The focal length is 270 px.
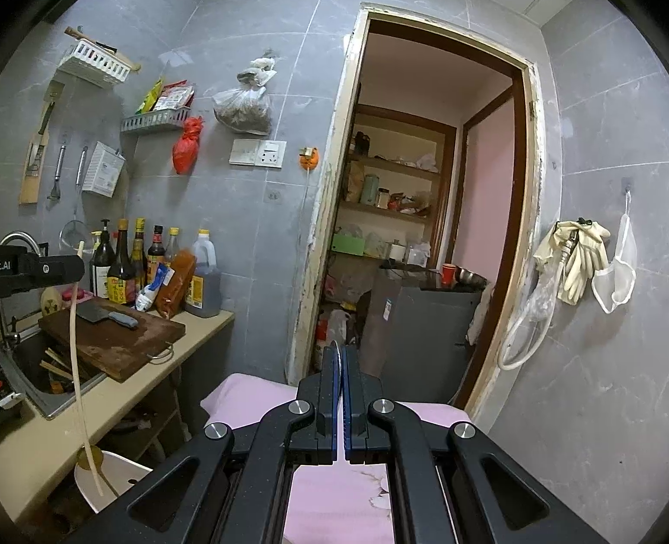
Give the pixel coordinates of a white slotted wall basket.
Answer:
[94,65]

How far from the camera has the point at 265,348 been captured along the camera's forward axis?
2.693 feet

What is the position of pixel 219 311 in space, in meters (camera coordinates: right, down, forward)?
(-0.366, 0.121, 0.786)

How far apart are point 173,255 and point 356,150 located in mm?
1617

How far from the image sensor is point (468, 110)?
158.3 cm

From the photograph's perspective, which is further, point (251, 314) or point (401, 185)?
point (401, 185)

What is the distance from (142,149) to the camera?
0.723 m

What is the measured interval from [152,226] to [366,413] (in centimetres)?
96.5

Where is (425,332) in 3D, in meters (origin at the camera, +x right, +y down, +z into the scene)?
(0.424, 0.280, 1.171)

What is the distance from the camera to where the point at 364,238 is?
2071 millimetres

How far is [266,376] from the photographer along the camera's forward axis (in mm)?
837

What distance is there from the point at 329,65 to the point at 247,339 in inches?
37.06

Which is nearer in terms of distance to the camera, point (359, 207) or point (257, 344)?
point (257, 344)

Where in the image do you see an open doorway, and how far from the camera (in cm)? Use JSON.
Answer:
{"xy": [440, 210], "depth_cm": 189.9}

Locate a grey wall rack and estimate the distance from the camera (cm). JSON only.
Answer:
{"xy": [155, 119], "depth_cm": 59.9}

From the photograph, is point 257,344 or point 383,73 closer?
point 257,344

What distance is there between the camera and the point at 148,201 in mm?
750

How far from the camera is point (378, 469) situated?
308mm

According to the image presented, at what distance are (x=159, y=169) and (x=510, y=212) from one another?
1.296 metres

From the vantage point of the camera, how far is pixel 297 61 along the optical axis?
669mm
